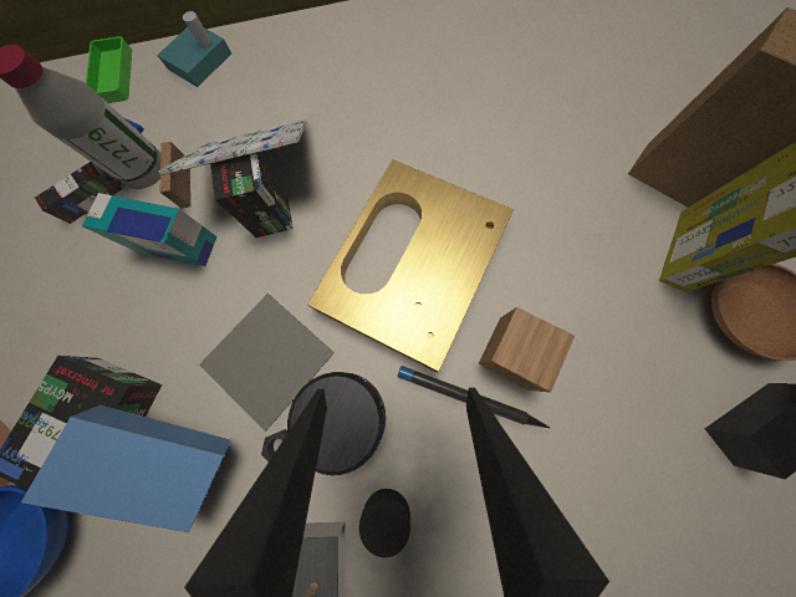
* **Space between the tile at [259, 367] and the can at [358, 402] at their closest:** 0.006 meters
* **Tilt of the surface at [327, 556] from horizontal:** 0°
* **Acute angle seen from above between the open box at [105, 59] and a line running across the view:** 81°
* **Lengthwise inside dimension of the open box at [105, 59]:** 0.087 meters
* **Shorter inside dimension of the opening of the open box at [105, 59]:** 0.039 meters
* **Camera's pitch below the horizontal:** 76°
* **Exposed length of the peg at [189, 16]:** 0.032 meters
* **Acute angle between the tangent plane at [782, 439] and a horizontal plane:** 0°
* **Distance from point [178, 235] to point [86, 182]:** 0.154 meters
